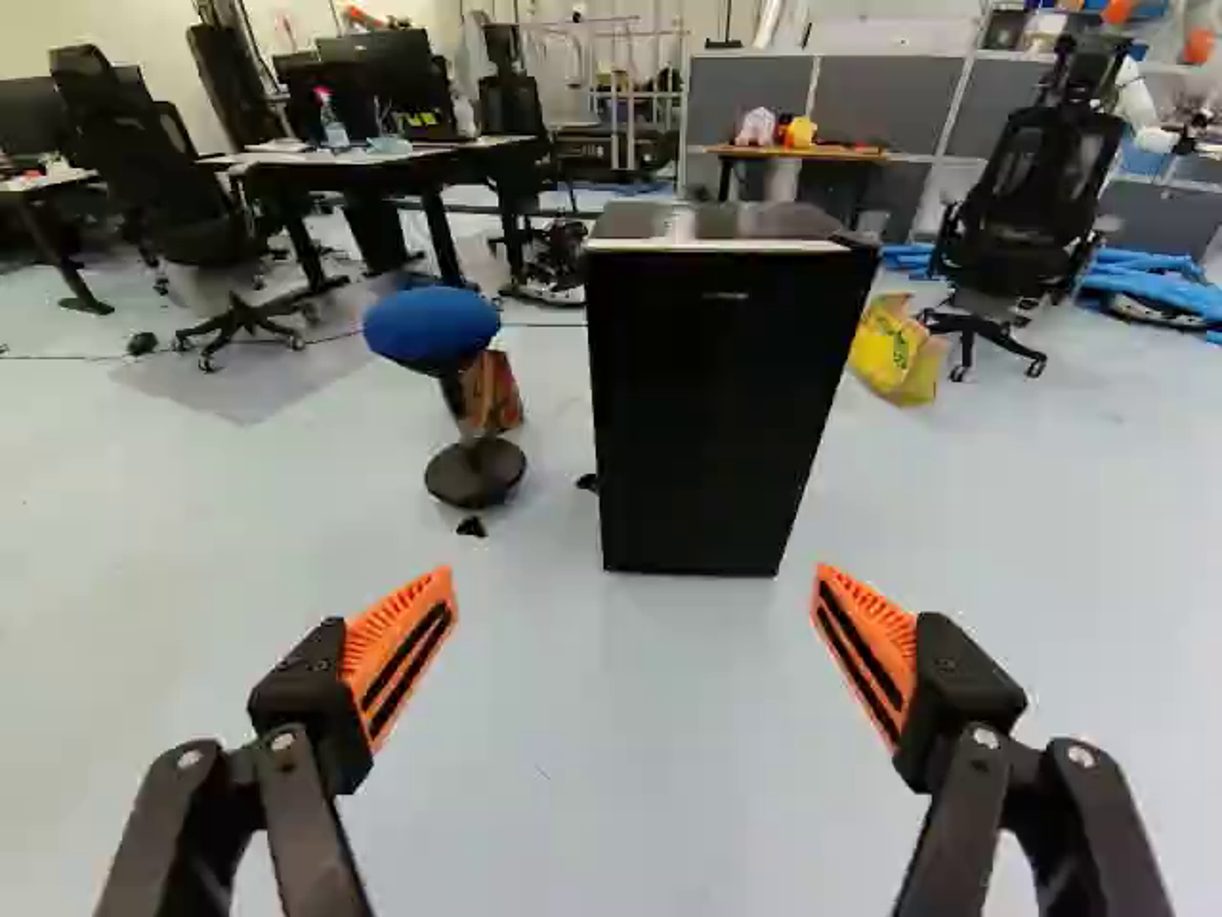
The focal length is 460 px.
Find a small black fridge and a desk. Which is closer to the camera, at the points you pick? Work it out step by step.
Small black fridge: at (720, 411), depth ≈ 85.7 cm
Desk: at (392, 161), depth ≈ 158.7 cm
Depths: 85.7 < 158.7
Answer: small black fridge
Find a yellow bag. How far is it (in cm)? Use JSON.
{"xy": [894, 350], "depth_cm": 181.2}
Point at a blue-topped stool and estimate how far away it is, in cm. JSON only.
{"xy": [430, 331], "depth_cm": 101.2}
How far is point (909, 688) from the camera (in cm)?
11.8
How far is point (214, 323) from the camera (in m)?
2.21
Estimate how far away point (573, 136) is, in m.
4.91
